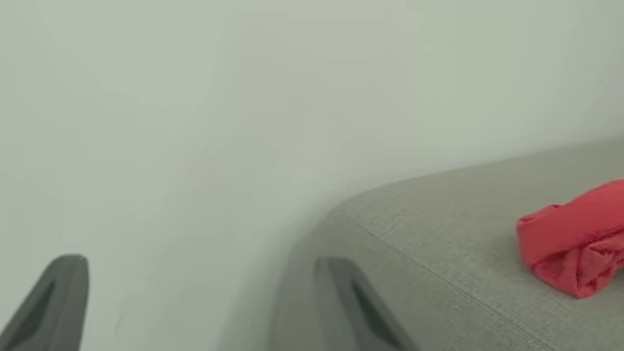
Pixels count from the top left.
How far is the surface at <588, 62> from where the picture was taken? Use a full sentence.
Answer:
The distance from the camera to the surface at <588, 62> is 0.948 meters.
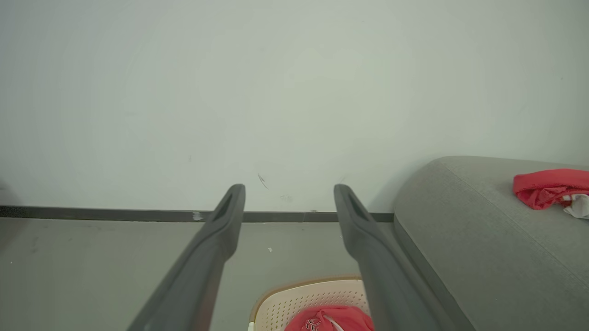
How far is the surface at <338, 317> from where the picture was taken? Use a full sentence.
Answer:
The distance from the camera to the surface at <338, 317> is 0.425 meters.
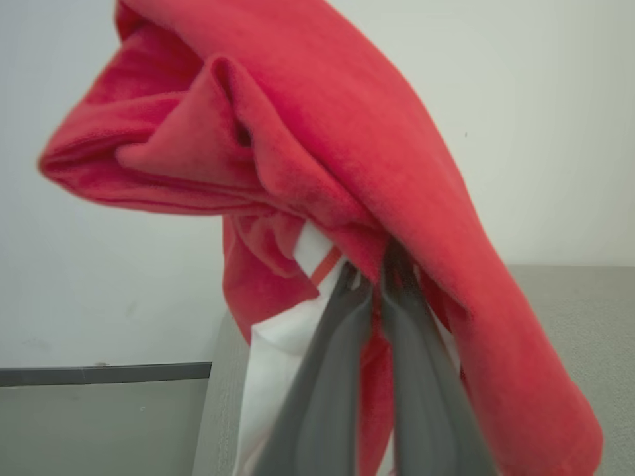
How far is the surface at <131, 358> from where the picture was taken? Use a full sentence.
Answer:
The distance from the camera to the surface at <131, 358> is 0.728 meters.
